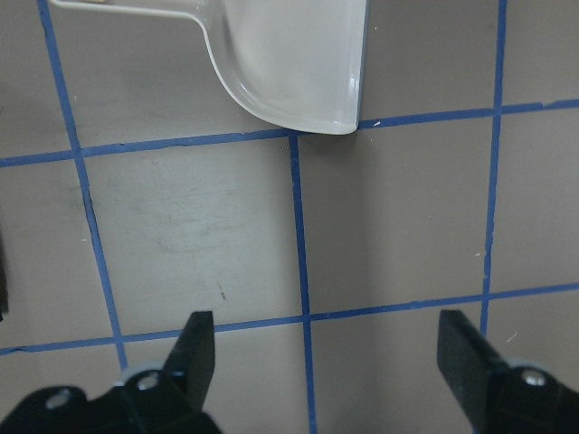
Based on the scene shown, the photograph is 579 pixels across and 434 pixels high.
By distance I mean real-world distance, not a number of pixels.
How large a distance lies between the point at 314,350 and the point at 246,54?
37.5 cm

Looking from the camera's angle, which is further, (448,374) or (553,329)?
(553,329)

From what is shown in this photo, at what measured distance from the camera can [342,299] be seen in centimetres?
54.2

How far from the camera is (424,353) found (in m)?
0.576

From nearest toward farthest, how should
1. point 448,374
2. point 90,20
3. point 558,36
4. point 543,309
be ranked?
point 448,374
point 90,20
point 558,36
point 543,309

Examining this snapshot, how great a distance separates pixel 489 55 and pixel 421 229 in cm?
21.2

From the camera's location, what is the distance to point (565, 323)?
1.911 feet

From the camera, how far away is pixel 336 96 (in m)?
0.467

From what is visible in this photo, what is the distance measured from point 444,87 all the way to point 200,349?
444 millimetres

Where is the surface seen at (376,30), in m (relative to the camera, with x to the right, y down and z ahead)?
(0.086, -0.200, 0.455)

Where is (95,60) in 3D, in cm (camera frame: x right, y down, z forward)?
(-21.0, -16.3, 44.0)

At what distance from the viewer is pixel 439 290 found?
55.1cm

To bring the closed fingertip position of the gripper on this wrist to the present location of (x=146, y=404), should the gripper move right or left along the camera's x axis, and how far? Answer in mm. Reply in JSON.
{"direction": "left", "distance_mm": 43}

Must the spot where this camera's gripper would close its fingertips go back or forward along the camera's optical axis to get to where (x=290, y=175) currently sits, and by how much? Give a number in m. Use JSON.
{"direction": "forward", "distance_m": 0.333}

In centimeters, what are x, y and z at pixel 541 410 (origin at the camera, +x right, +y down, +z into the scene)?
(4.8, 3.8, 8.3)

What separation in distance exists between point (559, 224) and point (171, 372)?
56.9cm

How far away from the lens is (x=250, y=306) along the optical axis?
53.5cm

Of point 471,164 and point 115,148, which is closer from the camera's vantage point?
point 115,148

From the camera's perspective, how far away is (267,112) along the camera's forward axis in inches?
17.98

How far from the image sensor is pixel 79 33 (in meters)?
0.432

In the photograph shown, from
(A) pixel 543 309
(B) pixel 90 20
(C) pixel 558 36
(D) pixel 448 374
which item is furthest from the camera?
(A) pixel 543 309

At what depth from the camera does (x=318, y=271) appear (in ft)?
1.735

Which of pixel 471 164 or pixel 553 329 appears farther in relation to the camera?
pixel 553 329

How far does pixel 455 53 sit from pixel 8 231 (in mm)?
543

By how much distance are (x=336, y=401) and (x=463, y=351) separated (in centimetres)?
51.3

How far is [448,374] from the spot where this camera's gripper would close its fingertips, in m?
0.046

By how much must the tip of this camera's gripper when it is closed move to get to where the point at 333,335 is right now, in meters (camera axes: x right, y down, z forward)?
(0.037, 0.119, 0.397)
